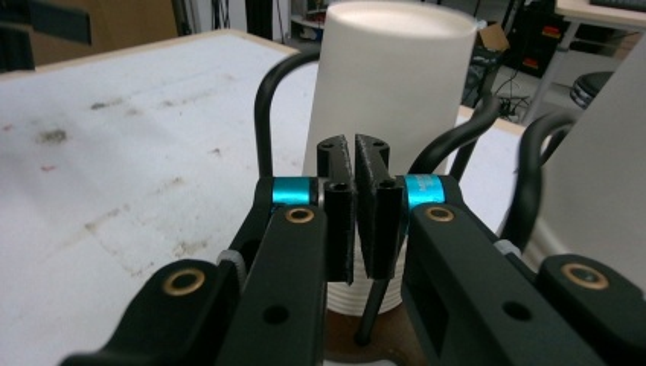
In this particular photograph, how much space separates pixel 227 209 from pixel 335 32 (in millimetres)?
175

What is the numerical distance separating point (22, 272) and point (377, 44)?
24.2 centimetres

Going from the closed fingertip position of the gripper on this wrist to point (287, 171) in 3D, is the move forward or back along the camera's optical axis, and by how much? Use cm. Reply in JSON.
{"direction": "forward", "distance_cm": 18.0}

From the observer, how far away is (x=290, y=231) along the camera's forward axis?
0.06m

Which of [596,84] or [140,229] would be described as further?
[596,84]

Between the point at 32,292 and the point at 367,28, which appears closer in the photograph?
the point at 367,28

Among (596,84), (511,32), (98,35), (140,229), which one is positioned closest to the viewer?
(140,229)

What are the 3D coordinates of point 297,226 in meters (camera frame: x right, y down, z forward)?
(-0.005, 0.008, 0.063)

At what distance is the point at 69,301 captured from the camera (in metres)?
0.19

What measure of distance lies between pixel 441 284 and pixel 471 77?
5.592ft

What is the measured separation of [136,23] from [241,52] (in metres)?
1.46

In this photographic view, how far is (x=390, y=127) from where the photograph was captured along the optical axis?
0.386ft

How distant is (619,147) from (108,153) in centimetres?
34.4

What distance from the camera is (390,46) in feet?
0.33

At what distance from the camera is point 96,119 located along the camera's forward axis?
342 millimetres

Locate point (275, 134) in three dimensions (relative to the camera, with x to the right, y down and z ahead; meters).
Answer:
(-0.049, -0.048, 0.338)

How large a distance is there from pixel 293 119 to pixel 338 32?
259 mm

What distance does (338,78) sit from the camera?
118 millimetres

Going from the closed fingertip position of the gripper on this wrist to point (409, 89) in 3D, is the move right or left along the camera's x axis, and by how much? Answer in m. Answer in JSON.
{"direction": "right", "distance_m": 0.020}

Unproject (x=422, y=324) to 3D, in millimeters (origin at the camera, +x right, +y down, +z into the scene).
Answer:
(21, 29, 68)

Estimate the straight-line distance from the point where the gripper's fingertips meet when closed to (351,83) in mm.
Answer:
41

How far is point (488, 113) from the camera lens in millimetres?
110

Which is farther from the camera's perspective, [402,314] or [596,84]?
[596,84]

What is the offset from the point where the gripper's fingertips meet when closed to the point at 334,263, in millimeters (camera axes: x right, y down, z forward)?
(-6, 13, -31)

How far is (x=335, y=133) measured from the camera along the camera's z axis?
12.4 cm

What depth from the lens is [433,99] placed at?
0.375ft

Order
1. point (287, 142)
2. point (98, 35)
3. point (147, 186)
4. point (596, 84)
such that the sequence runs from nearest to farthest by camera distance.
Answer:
1. point (147, 186)
2. point (287, 142)
3. point (596, 84)
4. point (98, 35)
